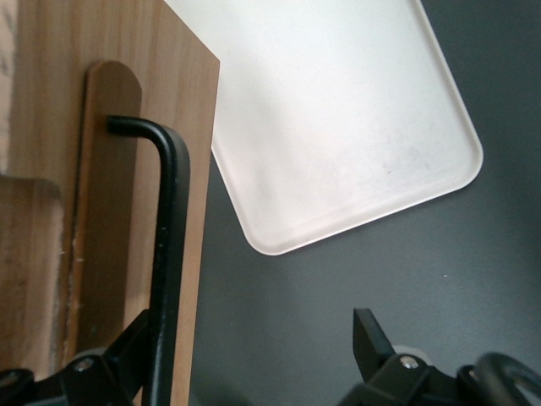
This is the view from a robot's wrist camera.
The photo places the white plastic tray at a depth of 14.5 inches.
